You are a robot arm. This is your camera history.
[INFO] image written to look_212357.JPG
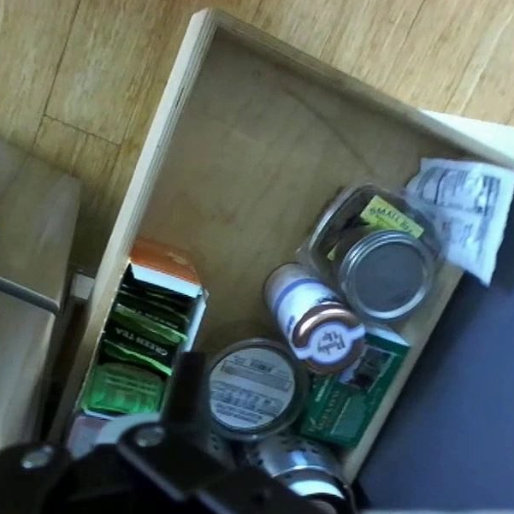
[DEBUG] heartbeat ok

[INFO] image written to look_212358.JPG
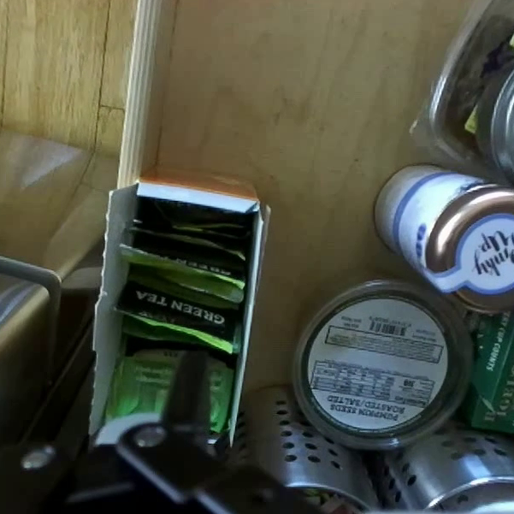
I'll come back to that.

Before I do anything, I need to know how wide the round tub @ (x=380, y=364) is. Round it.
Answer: about 12 cm
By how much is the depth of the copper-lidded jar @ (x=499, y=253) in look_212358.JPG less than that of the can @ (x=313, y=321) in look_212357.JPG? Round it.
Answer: 24 cm
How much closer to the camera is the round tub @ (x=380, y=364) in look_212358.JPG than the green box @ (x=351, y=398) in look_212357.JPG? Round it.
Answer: 25 cm
